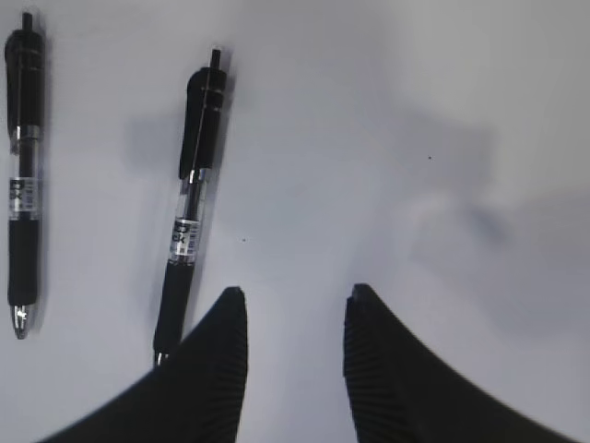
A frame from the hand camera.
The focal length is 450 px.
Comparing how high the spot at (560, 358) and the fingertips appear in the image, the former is lower.
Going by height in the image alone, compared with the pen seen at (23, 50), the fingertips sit lower.
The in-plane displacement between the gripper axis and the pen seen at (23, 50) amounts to 11.7 centimetres to the left and 5.2 centimetres up.
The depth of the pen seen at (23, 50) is 20.3 centimetres.
